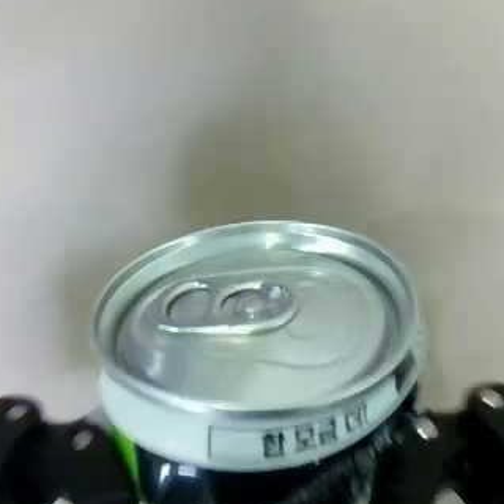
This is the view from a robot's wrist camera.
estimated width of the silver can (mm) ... 61
